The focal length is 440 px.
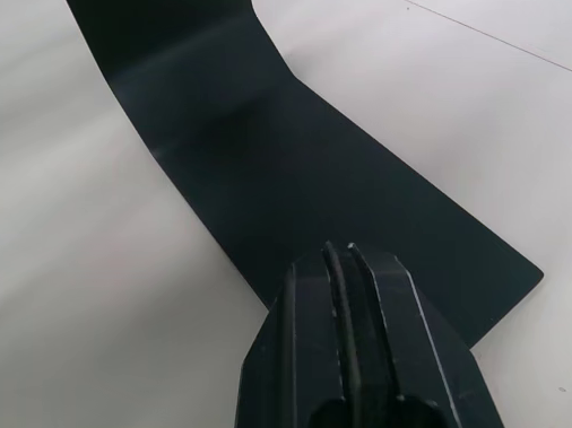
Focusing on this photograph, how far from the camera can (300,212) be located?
0.382 ft

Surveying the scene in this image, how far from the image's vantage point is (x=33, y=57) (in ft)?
0.505

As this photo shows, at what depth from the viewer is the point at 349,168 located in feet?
0.407

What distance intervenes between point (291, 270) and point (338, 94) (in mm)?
78

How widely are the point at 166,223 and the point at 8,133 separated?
63 mm

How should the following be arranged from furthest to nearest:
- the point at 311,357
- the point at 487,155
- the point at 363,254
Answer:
the point at 487,155
the point at 363,254
the point at 311,357

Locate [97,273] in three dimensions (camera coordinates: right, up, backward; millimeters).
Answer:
(-45, -14, -108)

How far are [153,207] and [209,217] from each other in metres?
0.016

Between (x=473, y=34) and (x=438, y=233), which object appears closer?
(x=438, y=233)

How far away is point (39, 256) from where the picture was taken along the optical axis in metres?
0.112

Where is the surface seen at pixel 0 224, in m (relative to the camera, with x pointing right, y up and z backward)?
(-0.075, -0.003, -0.117)

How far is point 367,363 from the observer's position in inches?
2.38

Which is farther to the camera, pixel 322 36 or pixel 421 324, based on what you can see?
pixel 322 36

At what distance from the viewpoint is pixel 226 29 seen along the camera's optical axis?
0.147 meters

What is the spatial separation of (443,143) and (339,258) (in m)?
0.056

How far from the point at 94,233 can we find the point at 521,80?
5.18 inches

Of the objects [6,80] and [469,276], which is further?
[6,80]

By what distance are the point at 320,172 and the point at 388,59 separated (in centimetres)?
5.0

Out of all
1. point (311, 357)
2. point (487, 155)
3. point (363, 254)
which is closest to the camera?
point (311, 357)

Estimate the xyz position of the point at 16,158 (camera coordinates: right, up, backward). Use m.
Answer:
(-0.078, 0.016, -0.130)

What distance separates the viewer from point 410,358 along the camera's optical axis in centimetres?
6.1

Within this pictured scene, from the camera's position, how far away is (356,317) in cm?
6.6

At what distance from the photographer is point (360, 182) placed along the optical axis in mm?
121
